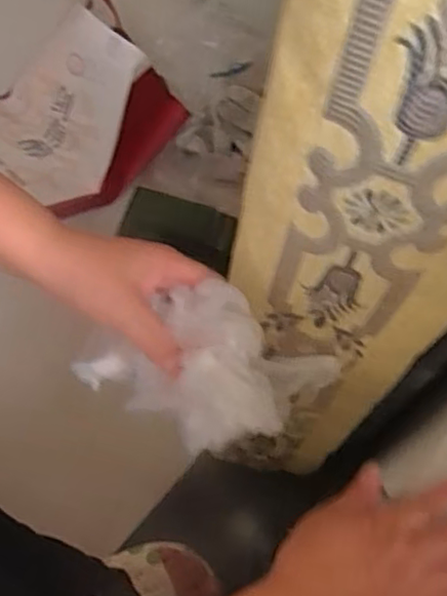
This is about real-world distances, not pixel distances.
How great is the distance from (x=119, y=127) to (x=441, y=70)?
0.772m

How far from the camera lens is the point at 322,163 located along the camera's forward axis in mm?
316

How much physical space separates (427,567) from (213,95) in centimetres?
79.5

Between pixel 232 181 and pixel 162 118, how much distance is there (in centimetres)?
13.4

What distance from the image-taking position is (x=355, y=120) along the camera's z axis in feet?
0.927

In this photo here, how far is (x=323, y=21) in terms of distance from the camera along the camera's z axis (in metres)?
0.264

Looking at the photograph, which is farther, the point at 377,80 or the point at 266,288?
the point at 266,288

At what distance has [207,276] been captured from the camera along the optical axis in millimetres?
412

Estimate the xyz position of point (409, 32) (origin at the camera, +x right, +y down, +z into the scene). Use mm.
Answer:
(64, -91, 237)

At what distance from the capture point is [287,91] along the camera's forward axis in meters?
0.310

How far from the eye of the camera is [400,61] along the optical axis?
9.78 inches

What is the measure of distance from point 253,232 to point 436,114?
0.540ft

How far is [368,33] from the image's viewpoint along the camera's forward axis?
0.250 meters

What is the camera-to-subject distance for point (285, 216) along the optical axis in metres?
0.370

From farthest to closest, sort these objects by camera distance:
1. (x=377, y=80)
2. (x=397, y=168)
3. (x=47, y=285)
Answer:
(x=47, y=285)
(x=397, y=168)
(x=377, y=80)

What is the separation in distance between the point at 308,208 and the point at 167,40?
78.2cm

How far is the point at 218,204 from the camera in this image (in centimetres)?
98.0

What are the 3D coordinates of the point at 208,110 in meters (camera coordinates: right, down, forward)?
(-0.023, -0.279, 1.001)

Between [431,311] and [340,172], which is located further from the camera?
[431,311]

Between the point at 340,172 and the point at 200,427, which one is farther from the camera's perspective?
the point at 200,427

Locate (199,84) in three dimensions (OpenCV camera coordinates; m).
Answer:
(-0.038, -0.322, 1.018)

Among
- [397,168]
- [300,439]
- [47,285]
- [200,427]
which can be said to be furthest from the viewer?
[300,439]

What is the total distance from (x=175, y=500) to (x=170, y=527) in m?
0.042
